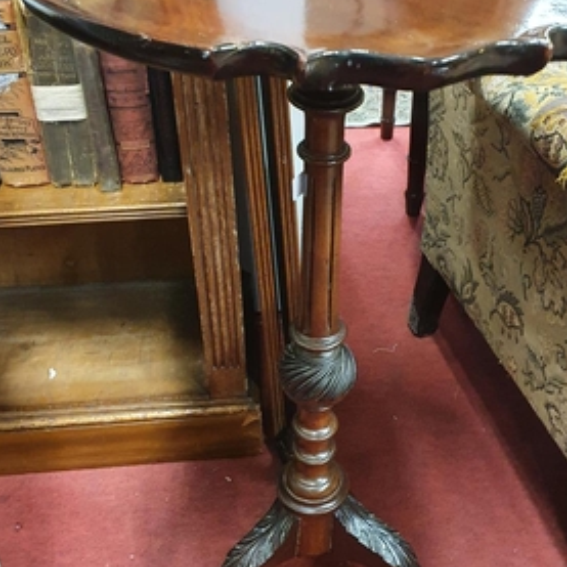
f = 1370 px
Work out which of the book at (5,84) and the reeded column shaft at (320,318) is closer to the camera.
reeded column shaft

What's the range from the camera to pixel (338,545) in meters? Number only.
1.33

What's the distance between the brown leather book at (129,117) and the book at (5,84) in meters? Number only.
0.13

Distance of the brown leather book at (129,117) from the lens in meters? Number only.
1.39

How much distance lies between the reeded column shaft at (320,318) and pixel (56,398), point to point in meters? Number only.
0.45

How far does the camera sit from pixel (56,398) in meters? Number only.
1.51

